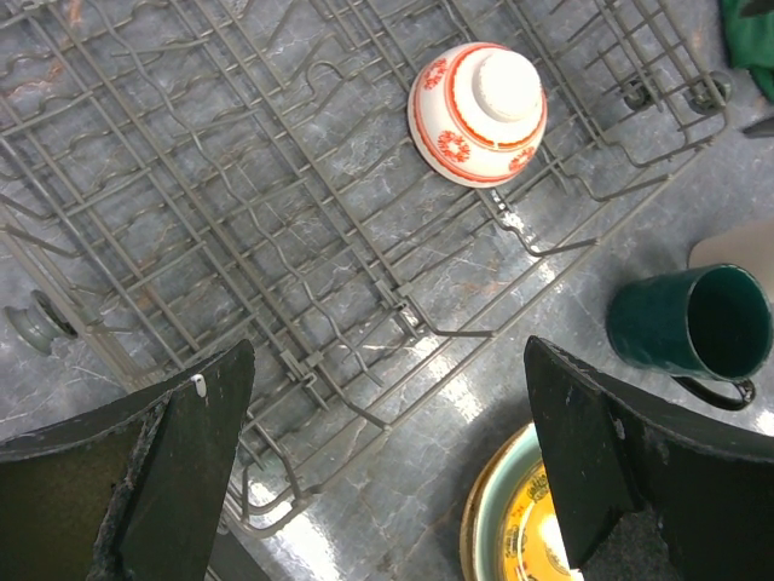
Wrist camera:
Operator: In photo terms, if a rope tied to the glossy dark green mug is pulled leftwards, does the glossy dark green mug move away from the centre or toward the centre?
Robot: toward the centre
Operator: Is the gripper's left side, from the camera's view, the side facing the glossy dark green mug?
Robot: no
